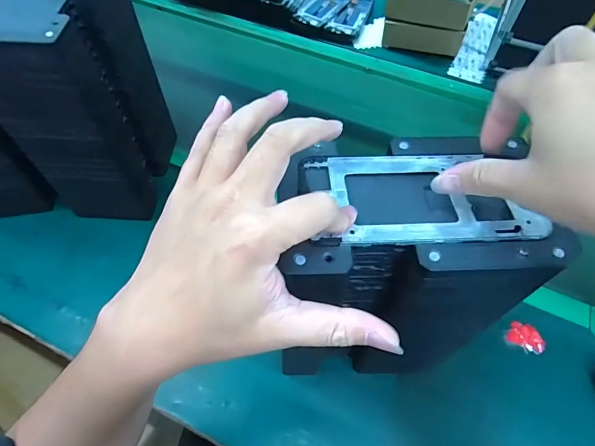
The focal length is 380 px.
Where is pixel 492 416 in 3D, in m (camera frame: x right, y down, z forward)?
(0.231, 0.230, 0.455)

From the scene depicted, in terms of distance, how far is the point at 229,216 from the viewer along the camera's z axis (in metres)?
0.190

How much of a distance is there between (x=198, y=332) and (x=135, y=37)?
458 millimetres

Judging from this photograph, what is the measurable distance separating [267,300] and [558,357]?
43.6 cm

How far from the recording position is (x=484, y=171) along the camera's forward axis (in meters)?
0.220

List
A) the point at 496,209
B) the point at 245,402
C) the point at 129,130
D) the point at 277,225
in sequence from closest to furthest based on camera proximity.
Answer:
the point at 277,225 → the point at 496,209 → the point at 245,402 → the point at 129,130

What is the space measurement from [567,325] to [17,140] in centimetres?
68.8

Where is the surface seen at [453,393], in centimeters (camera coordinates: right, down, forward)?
(19.0, 20.8, 46.6)

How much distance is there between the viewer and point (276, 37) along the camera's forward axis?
0.899 metres

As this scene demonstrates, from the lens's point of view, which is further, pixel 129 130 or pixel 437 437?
pixel 129 130

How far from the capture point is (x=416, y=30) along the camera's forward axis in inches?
31.02

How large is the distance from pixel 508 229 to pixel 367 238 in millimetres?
92

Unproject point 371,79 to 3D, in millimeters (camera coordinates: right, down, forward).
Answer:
(147, -285, 760)

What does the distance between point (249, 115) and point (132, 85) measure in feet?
1.232

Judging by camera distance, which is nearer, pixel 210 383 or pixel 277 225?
pixel 277 225

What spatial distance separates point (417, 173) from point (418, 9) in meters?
0.633

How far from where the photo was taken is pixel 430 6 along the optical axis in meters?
0.741

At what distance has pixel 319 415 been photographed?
0.428 meters

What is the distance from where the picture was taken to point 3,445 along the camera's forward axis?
0.267 m

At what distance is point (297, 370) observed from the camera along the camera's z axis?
1.466 feet

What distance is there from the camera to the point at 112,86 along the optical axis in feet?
1.567

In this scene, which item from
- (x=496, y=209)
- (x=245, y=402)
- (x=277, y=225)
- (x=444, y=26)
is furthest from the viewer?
(x=444, y=26)

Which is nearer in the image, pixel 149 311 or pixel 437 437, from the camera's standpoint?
pixel 149 311
